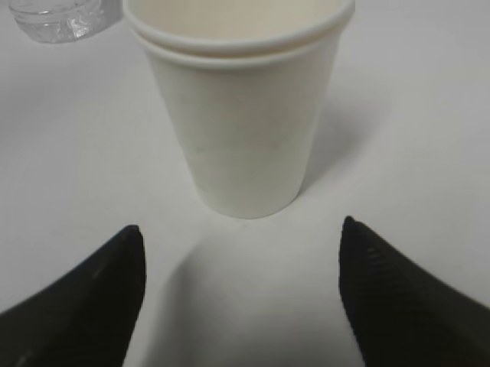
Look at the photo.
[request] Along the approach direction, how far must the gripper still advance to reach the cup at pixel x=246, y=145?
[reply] 19mm
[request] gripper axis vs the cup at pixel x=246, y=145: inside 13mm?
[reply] no
